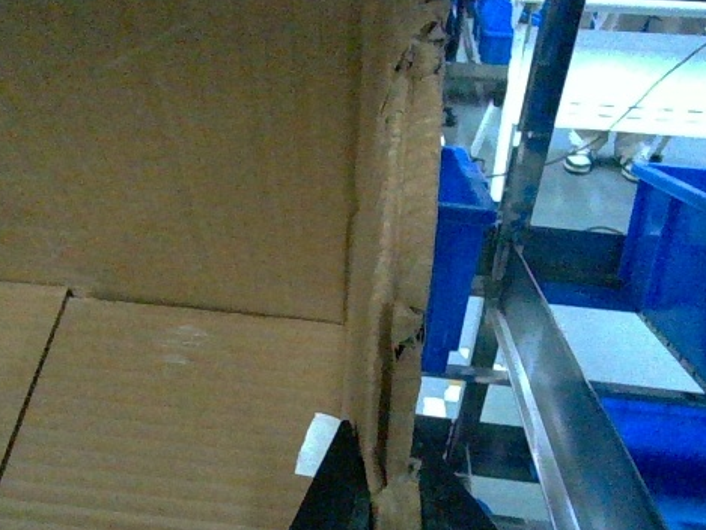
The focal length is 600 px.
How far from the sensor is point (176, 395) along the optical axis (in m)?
0.272

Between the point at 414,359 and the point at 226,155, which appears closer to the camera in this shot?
the point at 414,359

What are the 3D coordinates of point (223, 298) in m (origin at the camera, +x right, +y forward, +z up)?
(-0.064, 0.295, -0.017)

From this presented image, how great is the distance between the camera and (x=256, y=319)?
29.6 centimetres

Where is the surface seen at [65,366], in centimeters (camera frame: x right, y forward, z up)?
(-13.6, 27.6, -4.8)

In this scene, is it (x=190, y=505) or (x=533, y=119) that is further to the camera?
(x=533, y=119)

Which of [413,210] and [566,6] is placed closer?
[413,210]

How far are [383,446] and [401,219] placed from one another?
0.032 metres

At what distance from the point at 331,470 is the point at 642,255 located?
0.828m

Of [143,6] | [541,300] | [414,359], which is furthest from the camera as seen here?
[541,300]

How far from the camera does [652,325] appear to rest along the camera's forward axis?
0.782 meters

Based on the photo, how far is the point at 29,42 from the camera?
0.190m

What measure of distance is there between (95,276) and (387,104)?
235mm

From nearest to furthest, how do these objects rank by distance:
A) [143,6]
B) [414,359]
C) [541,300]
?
[414,359]
[143,6]
[541,300]

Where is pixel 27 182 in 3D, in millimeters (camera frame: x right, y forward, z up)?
(-136, 247, 34)

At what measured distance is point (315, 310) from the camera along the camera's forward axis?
29.4cm

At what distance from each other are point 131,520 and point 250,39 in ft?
0.626

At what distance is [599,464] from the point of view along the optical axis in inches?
16.89

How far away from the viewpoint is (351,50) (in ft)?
0.600

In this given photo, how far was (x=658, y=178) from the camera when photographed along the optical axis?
748mm

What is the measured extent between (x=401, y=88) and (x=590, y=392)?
427 millimetres

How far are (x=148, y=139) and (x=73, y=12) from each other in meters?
0.049

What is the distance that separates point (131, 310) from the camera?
0.296 m
